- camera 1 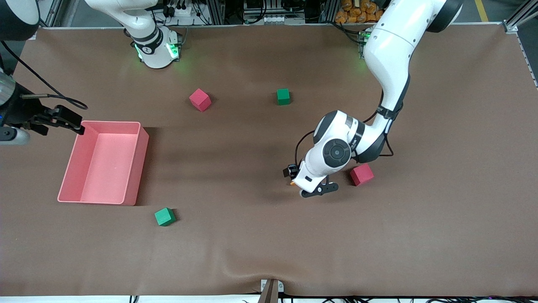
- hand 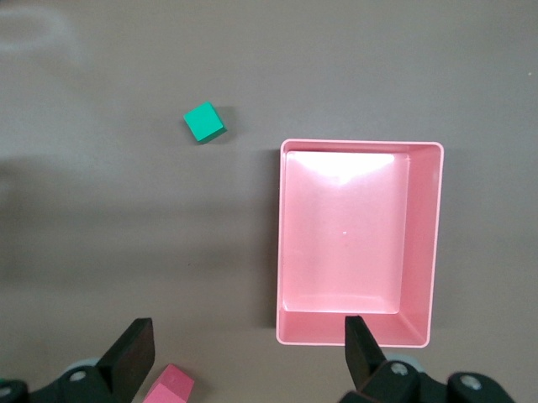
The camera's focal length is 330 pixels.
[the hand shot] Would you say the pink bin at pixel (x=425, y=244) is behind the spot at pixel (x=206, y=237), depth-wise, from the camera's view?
No.
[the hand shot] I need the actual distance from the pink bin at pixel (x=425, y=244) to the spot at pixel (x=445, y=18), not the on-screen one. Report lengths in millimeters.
384 millimetres.
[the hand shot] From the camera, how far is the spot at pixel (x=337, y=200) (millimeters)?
586 millimetres.
